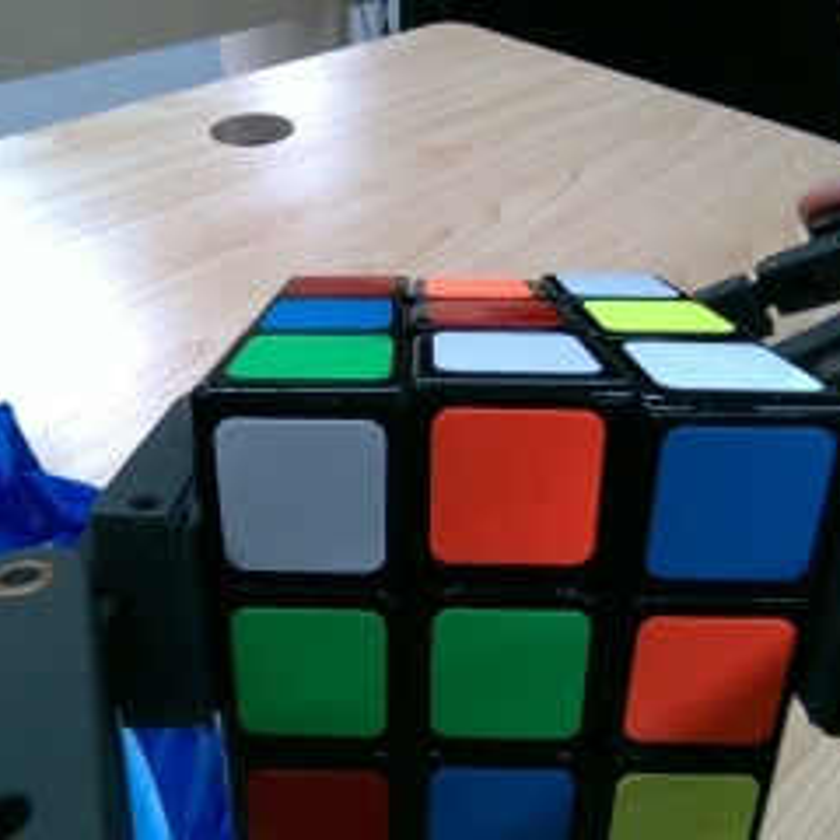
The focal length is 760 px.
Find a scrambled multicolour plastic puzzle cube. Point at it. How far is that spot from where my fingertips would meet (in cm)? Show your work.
Where the fingertips would meet: at (469, 433), depth ≈ 11.2 cm
Scrambled multicolour plastic puzzle cube: at (519, 463), depth ≈ 6.7 cm
Forward = object depth - fingertip depth = 6.7 - 11.2 = -4.5 cm
Right of the fingertips ≈ 0.0 cm
Down from the fingertips ≈ 0.2 cm
Total distance = sqrt(forward^2 + right^2 + down^2) = sqrt((-4.5)^2 + 0.0^2 + 0.2^2) = 4.5 cm
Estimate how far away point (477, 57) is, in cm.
54.7
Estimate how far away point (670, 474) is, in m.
0.07
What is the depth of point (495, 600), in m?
0.07
